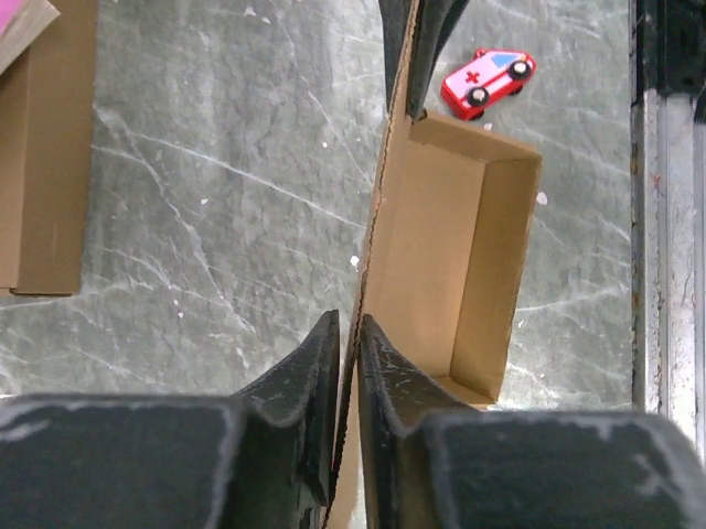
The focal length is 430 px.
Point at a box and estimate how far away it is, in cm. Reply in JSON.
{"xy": [455, 192], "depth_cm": 31.7}
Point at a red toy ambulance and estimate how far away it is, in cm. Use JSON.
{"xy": [496, 74], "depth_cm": 33.5}
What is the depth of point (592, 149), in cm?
35.1
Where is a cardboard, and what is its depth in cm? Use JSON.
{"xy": [47, 85], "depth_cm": 31.0}
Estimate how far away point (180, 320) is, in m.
0.345
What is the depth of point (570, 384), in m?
0.340
